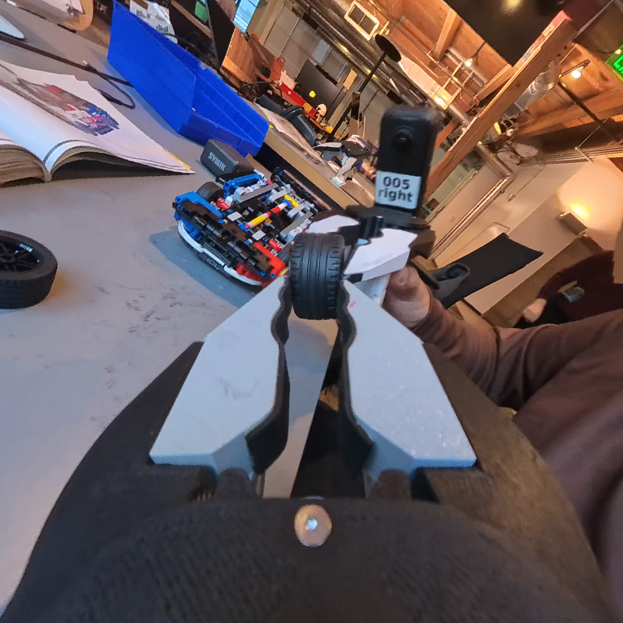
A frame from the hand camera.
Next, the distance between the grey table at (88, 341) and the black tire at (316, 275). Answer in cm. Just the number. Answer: 15.1
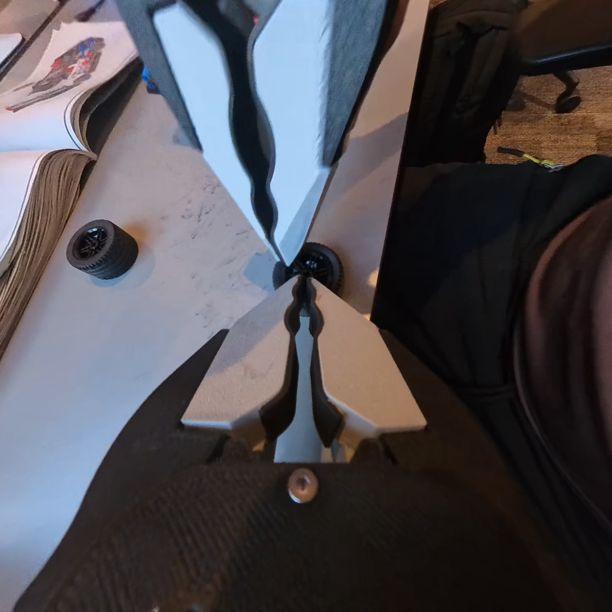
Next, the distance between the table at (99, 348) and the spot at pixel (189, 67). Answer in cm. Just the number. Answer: 18.8
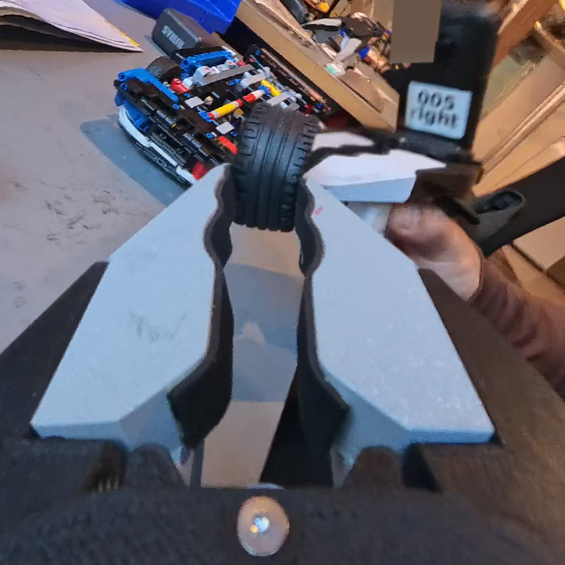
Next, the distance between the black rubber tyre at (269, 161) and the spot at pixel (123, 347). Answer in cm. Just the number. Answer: 7.5
